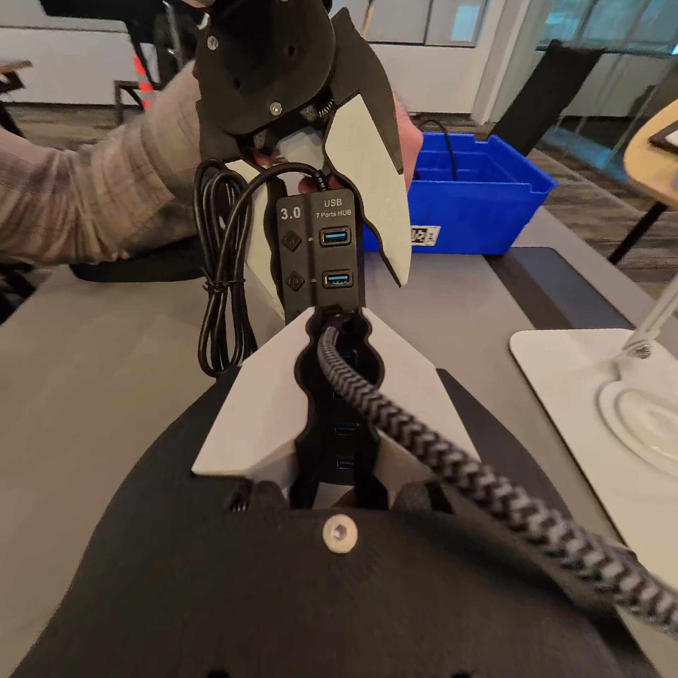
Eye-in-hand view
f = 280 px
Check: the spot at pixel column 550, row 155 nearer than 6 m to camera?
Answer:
yep
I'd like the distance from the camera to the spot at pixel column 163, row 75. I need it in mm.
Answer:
1572 mm
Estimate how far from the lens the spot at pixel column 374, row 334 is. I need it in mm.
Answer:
111 mm
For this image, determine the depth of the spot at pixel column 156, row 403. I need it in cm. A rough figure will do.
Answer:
24 cm
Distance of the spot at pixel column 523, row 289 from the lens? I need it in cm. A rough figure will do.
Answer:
37 cm
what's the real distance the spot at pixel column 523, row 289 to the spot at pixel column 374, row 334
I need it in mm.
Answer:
348 mm
